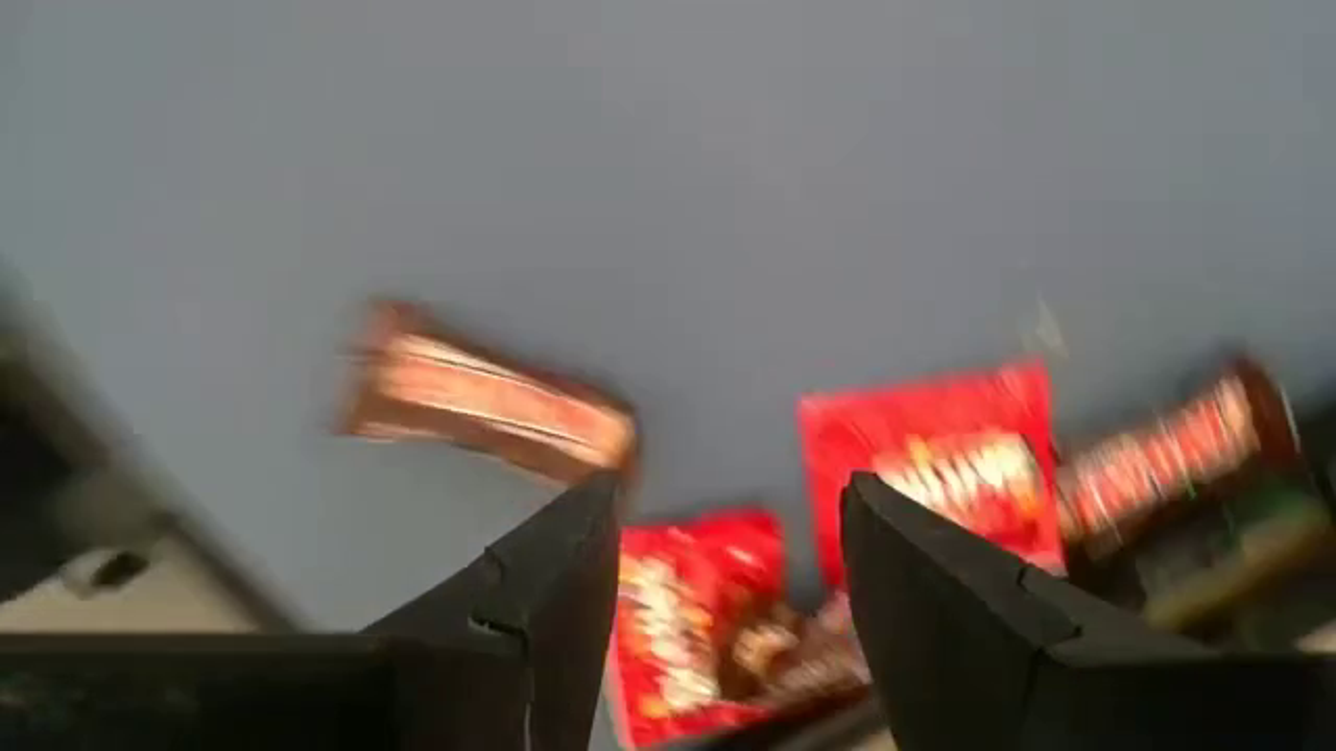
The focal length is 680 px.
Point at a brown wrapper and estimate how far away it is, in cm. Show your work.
Position in the image: (443, 393)
Opposite edges: (359, 363), (633, 427)
Size in pixels = sqrt((633 - 359)^2 + (427 - 363)^2) = 281 px
Physical size ≈ 8.8 cm
Depth = focal length * physical size / size in pixels = 680 * 8.8 / 281 = 21.3 cm
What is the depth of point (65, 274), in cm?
22.0
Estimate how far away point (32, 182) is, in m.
0.214
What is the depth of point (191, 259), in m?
0.220
